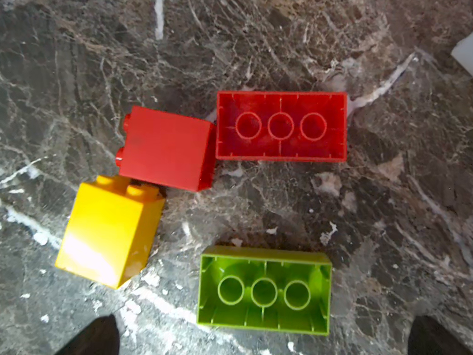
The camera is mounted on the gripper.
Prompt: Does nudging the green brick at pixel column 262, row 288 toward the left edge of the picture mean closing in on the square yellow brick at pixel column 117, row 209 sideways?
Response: yes

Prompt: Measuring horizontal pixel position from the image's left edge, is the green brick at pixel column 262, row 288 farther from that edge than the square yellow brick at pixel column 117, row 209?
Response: yes

